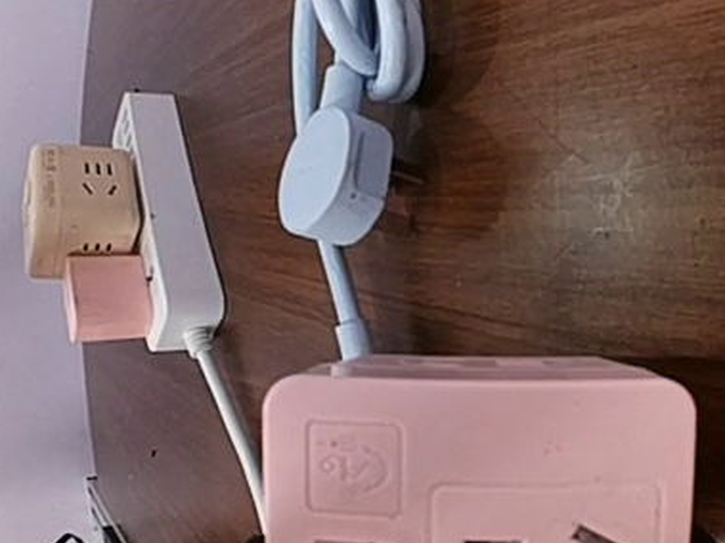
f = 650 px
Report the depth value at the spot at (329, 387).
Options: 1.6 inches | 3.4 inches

3.4 inches

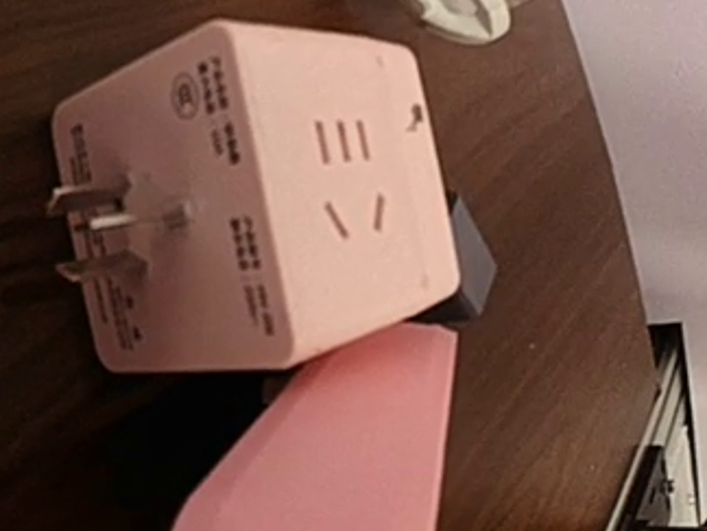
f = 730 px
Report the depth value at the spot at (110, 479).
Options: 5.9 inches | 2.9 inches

5.9 inches

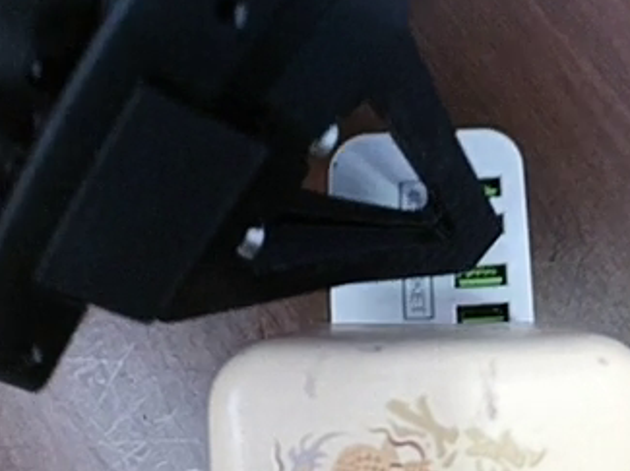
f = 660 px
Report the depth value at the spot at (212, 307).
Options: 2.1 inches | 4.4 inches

4.4 inches

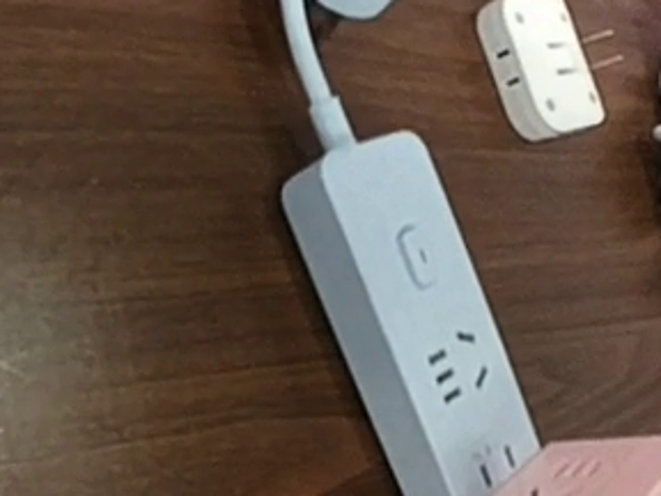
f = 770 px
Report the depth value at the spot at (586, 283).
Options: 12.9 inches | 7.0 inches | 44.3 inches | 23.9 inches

12.9 inches

